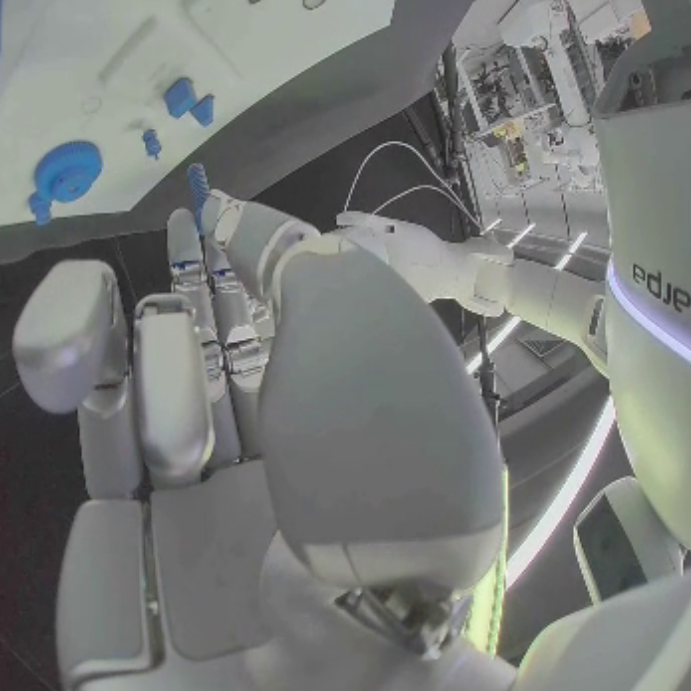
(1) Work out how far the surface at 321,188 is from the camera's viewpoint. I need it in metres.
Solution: 0.644 metres
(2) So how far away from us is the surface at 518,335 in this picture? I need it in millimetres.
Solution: 4086 millimetres
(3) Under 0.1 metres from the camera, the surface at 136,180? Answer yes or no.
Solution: no
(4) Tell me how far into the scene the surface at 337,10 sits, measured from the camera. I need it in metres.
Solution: 0.152 metres
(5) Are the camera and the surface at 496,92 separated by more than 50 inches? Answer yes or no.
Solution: yes
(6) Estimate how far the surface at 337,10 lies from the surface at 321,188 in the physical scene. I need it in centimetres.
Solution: 50.6 centimetres
